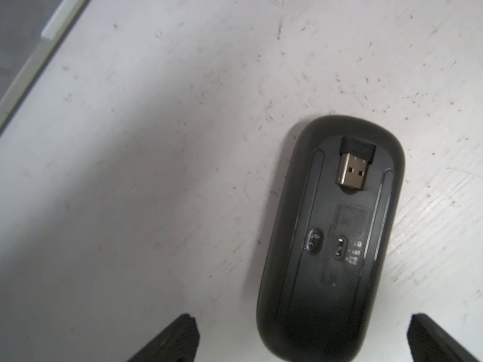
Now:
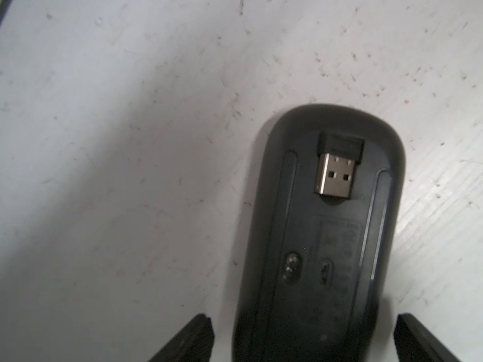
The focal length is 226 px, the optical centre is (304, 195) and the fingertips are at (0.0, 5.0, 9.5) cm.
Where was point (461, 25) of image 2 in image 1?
[451, 62]
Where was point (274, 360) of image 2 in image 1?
[296, 314]
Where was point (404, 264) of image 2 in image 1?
[399, 249]
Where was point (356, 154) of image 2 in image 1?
[369, 156]
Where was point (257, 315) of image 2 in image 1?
[285, 278]
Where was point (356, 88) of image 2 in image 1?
[367, 105]
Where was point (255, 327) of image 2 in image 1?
[283, 287]
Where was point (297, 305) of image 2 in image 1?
[317, 271]
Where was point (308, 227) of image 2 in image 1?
[329, 210]
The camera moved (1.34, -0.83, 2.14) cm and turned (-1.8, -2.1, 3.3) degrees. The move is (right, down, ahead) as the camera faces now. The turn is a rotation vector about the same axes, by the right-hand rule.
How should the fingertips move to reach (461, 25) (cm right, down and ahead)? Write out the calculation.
In image 1: (451, 62)
Lens distortion: small
With the camera's turn undone = (451, 62) rotated by (1.8, 2.1, -3.3) degrees = (458, 40)
Parallax in y = 40 - 25 = 15 px
Pixels from centre = 40 - 195 = -155 px
Depth = (focal length * move down - pixels from centre * move ahead) / parallax = (226 * (-0.83) - (-155) * 2.14) / 15 = (-187.58 - (-331.7)) / 15 = 144.12 / 15 = 9.6 cm
Right of the camera ≈ 6.7 cm
Down from the camera ≈ -6.8 cm
Offset = (right, down, depth) - fingertips = (6.7, -6.8, 9.6) - (0.0, 5.0, 9.5) = (6.7, -11.8, 0.1) cm
If I closed now, would that point be between the fingertips? no
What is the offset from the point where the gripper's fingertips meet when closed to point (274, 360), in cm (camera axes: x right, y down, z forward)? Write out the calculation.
In image 1: (296, 314)
Lens distortion: small
With the camera's turn undone = (296, 314) rotated by (1.8, 2.1, -3.3) degrees = (311, 305)
Parallax in y = 305 - 360 = -55 px
Pixels from centre = 305 - 195 = 110 px
Depth = (focal length * move down - pixels from centre * move ahead) / parallax = (226 * (-0.83) - 110 * 2.14) / (-55) = (-187.58 - 235.4) / (-55) = -422.98 / (-55) = 7.7 cm
Right of the camera ≈ -1.0 cm
Down from the camera ≈ 5.3 cm
Offset = (right, down, depth) - fingertips = (-1.0, 5.3, 7.7) - (0.0, 5.0, 9.5) = (-1.0, 0.3, -1.8) cm
If I closed now, would that point be between the fingertips? yes
